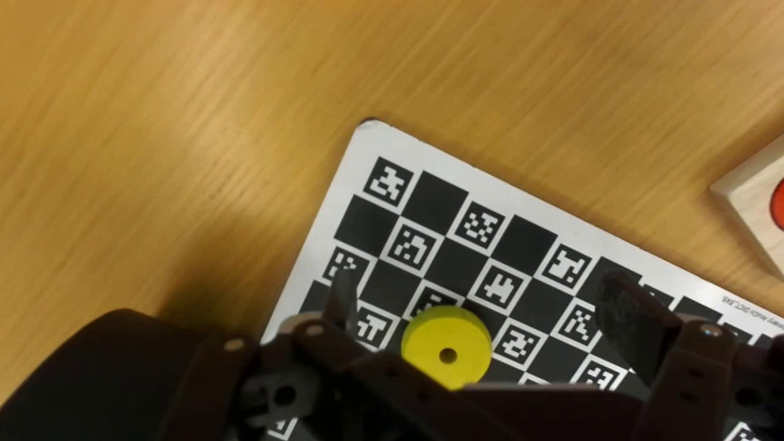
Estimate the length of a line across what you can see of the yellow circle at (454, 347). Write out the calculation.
Actual size ≈ 3.7 cm
Edges: (413, 319), (486, 369)
Size in pixels = sqrt((486 - 413)^2 + (369 - 319)^2) = 88 px
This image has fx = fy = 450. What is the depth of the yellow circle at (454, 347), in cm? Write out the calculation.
Depth = focal length * actual size / size in pixels = 450 * 3.7 / 88 = 18.9 cm
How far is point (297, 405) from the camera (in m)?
0.115
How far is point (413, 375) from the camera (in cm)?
9.0
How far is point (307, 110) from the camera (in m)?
0.173
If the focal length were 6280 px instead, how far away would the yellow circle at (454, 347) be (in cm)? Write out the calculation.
Depth = focal length * actual size / size in pixels = 6280 * 3.7 / 88 = 264.0 cm
